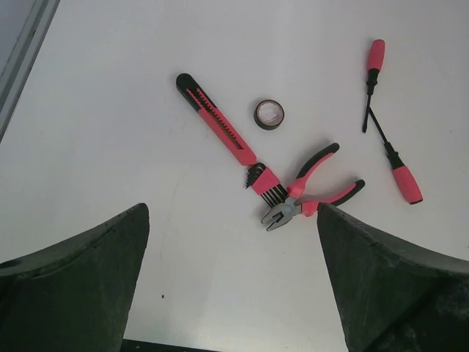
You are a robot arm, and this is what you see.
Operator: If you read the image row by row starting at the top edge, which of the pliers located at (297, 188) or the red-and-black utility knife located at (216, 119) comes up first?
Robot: The red-and-black utility knife.
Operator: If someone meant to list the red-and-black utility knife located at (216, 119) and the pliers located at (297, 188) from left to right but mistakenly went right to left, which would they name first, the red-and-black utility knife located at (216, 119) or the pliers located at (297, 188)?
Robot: The pliers.
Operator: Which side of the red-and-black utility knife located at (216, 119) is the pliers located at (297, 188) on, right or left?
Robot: Right.
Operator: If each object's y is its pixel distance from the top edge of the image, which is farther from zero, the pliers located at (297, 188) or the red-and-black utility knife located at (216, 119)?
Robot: The pliers.
